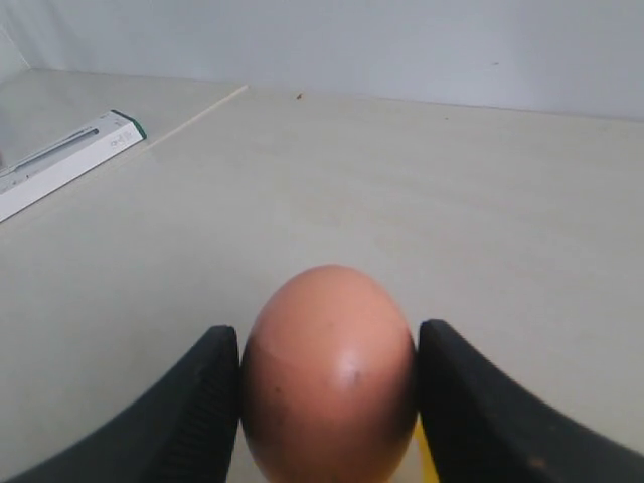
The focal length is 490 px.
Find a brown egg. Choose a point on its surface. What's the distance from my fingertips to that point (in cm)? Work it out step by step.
Where the fingertips would meet: at (326, 361), depth ~ 12.0 cm
Brown egg: at (329, 403), depth ~ 9.5 cm
Forward = object depth - fingertip depth = 9.5 - 12.0 = -2.5 cm
Right of the fingertips ~ 0.0 cm
Down from the fingertips ~ 0.1 cm
Total distance = sqrt(forward**2 + right**2 + down**2) = sqrt((-2.5)**2 + 0.0**2 + 0.1**2) = 2.5 cm
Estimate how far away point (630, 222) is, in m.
0.230
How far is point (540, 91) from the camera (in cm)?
32.2
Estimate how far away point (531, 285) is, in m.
0.221
